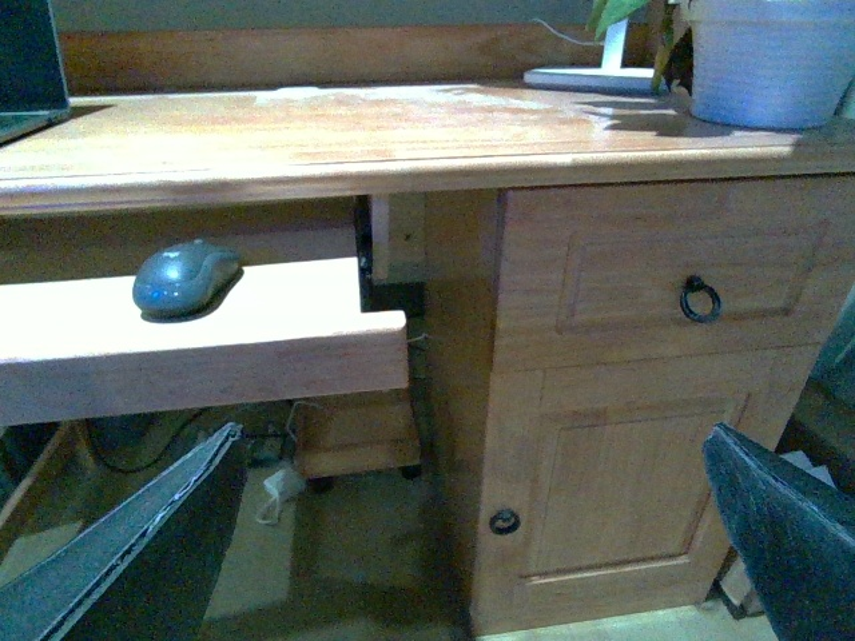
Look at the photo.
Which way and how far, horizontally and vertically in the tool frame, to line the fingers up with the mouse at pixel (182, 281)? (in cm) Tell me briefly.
It's 17.0 cm to the left and 7.8 cm down.

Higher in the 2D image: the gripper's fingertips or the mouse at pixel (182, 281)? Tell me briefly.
The mouse at pixel (182, 281) is higher in the 2D image.

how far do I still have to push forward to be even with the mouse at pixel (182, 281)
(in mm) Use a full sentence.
Along where the gripper points, the separation between its tips and the mouse at pixel (182, 281) is 239 mm.

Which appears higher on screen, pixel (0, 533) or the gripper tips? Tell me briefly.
The gripper tips are higher in the picture.

